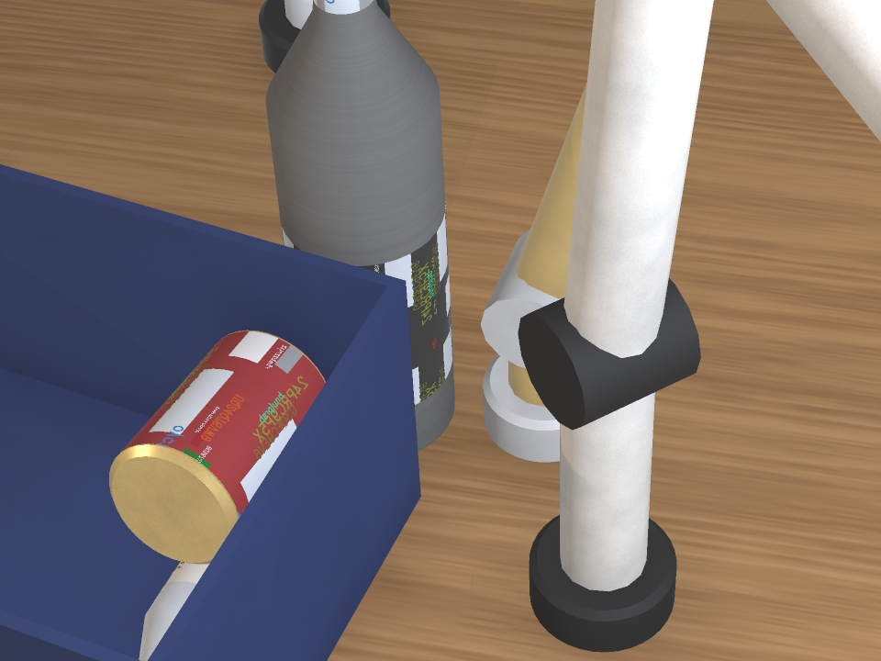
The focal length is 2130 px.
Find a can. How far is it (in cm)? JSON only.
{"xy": [213, 444], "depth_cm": 103.8}
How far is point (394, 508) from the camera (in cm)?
115.1
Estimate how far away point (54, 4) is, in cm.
151.8
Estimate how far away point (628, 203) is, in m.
0.885
